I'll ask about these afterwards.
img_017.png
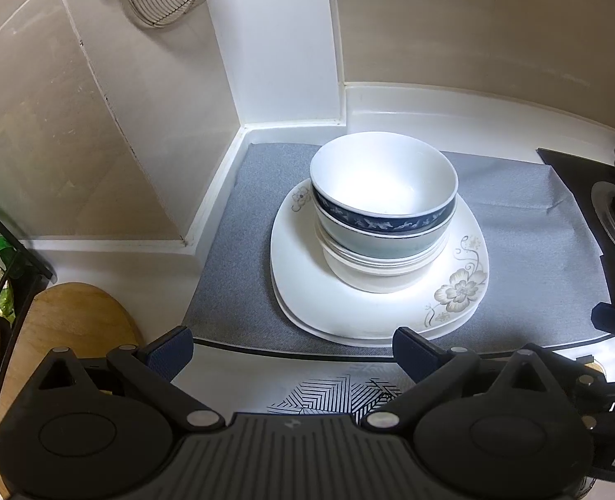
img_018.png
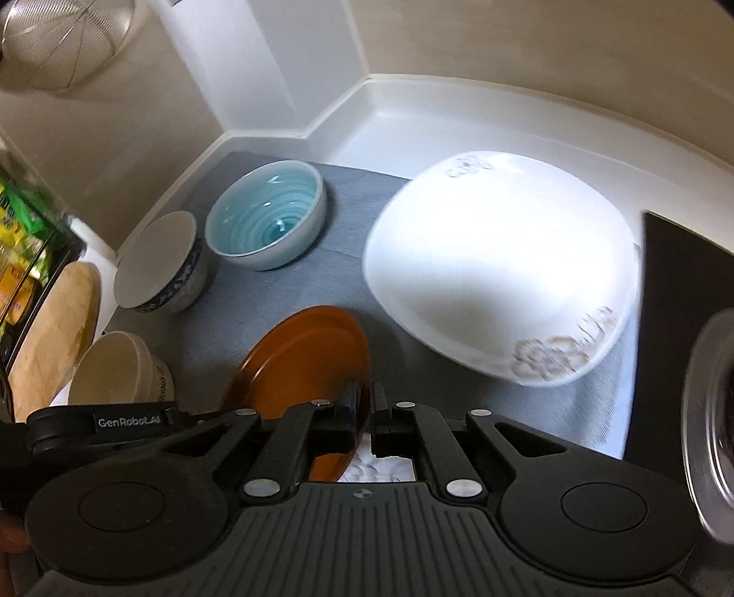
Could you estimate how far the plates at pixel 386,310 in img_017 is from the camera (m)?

0.265

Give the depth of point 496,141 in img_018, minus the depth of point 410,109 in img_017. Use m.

-0.159

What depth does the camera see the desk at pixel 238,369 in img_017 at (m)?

0.257

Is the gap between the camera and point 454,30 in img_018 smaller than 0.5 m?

Yes.

